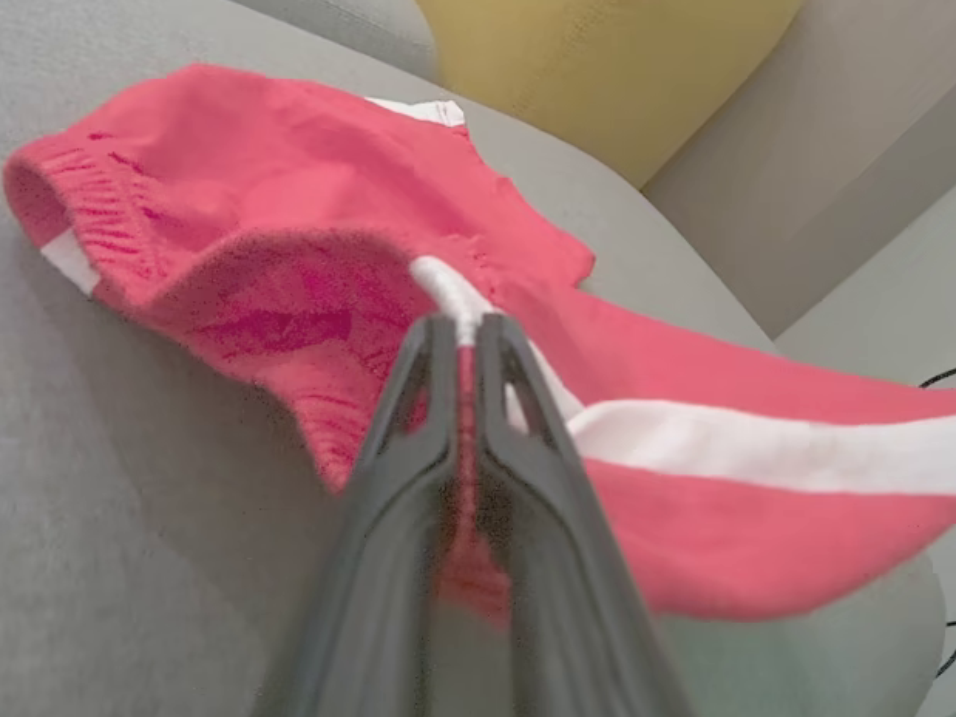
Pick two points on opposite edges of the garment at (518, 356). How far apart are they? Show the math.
Real span: about 24.9 cm
Edges: (51, 136), (923, 546)
Span in pixels = sqrt((923 - 51)^2 + (546 - 136)^2) = 964 px
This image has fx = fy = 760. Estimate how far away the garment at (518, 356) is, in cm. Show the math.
Distance = focal length * real span / span in pixels = 760 * 24.9 / 964 = 19.6 cm
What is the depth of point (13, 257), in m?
0.201
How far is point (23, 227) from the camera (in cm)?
20.0
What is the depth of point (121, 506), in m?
0.177
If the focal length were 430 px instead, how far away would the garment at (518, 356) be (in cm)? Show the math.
Distance = focal length * real span / span in pixels = 430 * 24.9 / 964 = 11.1 cm
